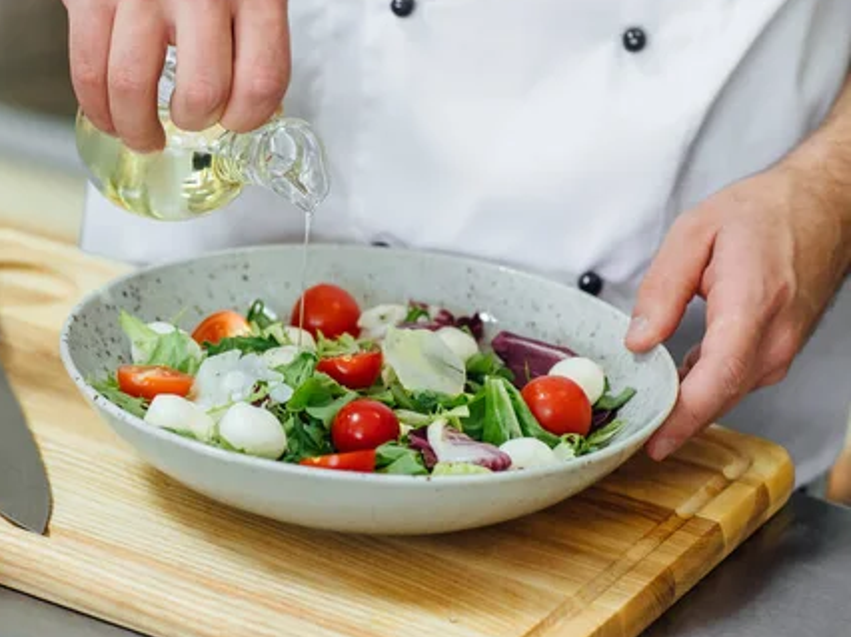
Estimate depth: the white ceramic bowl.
1.28 meters
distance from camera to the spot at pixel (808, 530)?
1.16 meters
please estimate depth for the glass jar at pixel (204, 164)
1.19 meters
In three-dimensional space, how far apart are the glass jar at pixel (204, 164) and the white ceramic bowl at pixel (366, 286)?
0.13 meters
